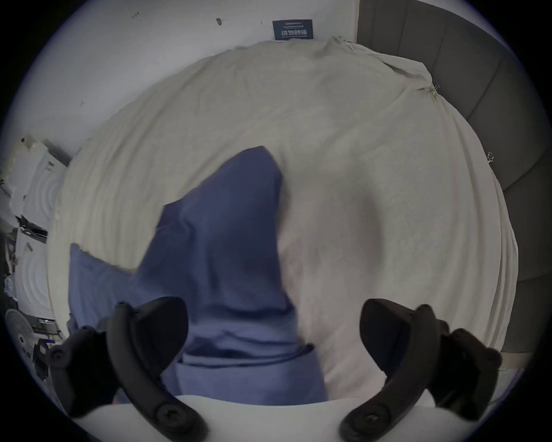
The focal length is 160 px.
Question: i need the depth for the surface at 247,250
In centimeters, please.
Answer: around 16.9 cm

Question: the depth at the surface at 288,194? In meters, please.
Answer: around 0.154 m

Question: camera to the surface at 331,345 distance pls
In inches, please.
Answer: around 4.5 in

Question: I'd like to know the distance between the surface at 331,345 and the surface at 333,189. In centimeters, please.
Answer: around 14.7 cm

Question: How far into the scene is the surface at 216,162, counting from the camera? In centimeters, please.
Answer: around 18.1 cm

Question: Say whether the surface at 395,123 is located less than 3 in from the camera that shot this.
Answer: no

